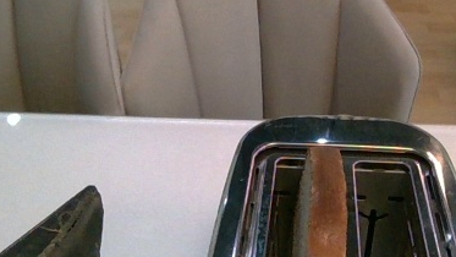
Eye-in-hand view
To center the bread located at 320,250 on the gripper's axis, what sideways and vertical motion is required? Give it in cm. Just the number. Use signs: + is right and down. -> [1.9, 10.3]
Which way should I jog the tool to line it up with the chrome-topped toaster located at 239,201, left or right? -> left
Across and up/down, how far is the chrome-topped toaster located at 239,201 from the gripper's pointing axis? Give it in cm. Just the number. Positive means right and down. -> [-2.3, 14.1]
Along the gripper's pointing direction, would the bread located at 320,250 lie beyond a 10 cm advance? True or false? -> false
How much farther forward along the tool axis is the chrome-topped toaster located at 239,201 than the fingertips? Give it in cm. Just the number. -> 15.7
